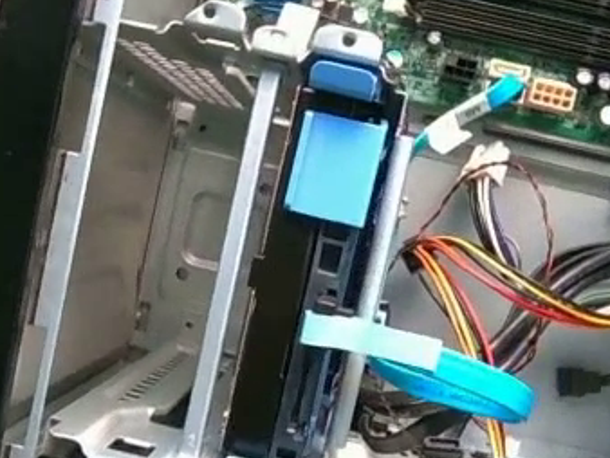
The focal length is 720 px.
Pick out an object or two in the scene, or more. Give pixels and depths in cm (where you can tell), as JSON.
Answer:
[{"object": "blue ribbon cable", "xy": [450, 375]}, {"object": "disk", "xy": [320, 276], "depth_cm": 18.7}]

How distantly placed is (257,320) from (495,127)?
18.1cm

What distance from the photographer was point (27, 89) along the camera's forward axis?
6.68 inches

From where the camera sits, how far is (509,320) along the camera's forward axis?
27.2cm

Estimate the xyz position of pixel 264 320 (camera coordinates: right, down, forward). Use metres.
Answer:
(-0.011, 0.024, 0.187)

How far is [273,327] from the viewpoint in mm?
187

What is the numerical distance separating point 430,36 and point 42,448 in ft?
0.73

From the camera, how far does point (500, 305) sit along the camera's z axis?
1.078 feet

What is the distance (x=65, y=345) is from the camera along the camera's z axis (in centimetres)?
23.7

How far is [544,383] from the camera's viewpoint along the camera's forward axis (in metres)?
0.33

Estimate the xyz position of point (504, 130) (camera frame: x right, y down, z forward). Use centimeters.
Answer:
(9.0, -4.4, 32.2)

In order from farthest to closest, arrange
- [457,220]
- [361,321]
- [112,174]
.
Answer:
1. [457,220]
2. [112,174]
3. [361,321]

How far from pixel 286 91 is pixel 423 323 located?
176mm

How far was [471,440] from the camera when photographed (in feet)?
1.06

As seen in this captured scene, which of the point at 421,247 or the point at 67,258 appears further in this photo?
the point at 421,247

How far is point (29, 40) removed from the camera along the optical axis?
0.17m

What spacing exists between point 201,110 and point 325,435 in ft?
0.62

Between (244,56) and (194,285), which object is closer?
(244,56)
